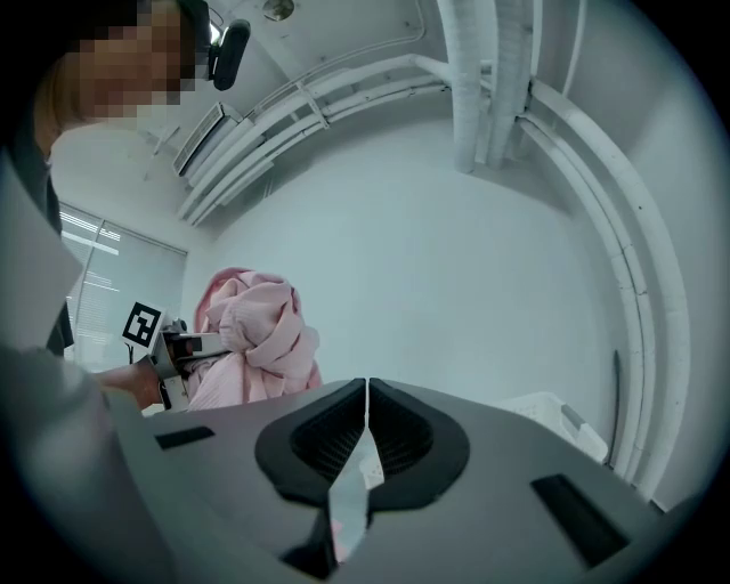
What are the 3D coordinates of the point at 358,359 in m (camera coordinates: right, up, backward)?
(-0.036, -0.340, -0.808)

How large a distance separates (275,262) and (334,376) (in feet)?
2.894

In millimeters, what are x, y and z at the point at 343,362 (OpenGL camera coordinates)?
(-112, -363, -831)

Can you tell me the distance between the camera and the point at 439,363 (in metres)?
0.683

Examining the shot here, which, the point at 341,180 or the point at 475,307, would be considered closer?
the point at 475,307

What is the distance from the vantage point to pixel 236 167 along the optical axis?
1.144m

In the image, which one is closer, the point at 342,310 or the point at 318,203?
the point at 342,310

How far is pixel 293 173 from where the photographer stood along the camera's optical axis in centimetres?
138.0

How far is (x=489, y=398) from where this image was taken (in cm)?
57.3

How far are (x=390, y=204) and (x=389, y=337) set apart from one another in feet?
2.390

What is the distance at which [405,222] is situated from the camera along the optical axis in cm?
87.4

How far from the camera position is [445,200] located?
824mm

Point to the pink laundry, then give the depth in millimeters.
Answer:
(257, 332), 188 millimeters

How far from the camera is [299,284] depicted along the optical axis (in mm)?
1035

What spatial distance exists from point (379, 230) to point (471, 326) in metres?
0.665

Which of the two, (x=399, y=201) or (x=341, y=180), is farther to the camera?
(x=341, y=180)

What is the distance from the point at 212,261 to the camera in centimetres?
162.7

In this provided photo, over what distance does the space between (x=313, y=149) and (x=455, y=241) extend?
161.3 cm
